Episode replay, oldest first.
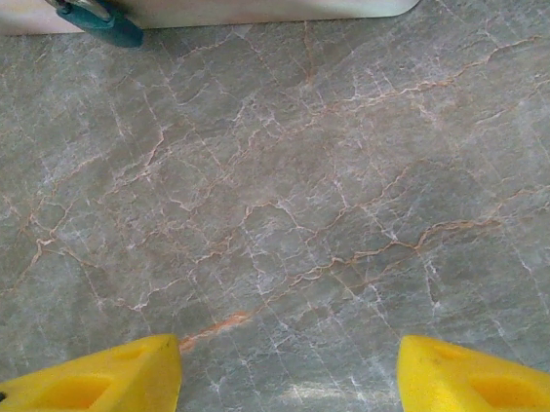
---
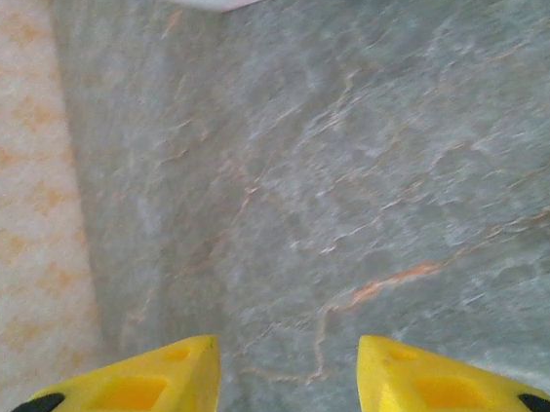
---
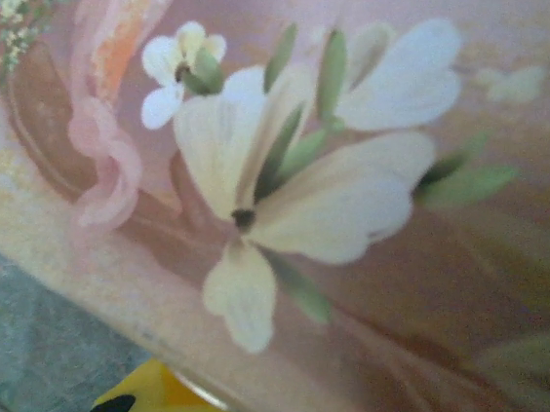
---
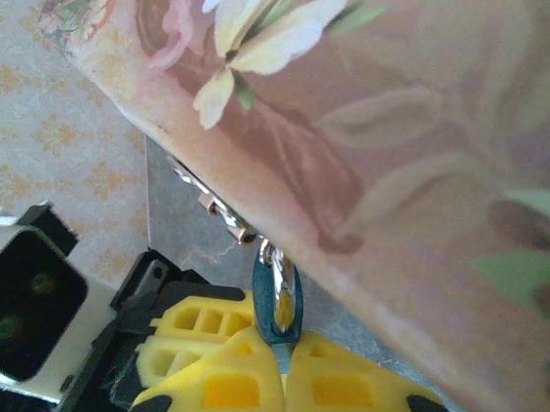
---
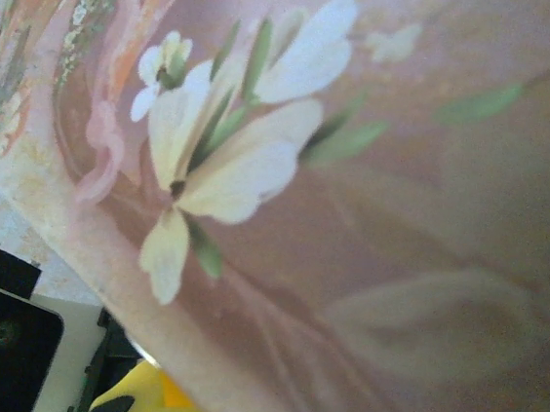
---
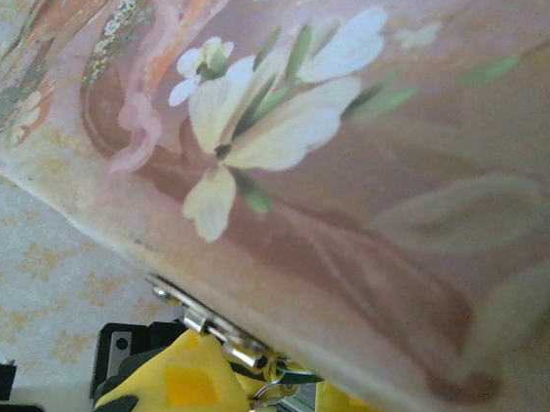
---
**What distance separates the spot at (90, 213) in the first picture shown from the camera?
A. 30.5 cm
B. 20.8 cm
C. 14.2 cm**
B

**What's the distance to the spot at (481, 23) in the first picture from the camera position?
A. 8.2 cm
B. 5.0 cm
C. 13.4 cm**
C

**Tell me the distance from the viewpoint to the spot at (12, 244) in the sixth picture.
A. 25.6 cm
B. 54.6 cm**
B

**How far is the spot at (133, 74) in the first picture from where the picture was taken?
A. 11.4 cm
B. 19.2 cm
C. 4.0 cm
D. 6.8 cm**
B

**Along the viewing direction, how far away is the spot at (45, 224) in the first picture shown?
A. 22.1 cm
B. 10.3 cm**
A

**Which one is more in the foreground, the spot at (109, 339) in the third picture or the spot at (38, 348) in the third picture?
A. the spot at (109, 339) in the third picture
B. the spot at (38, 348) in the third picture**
A

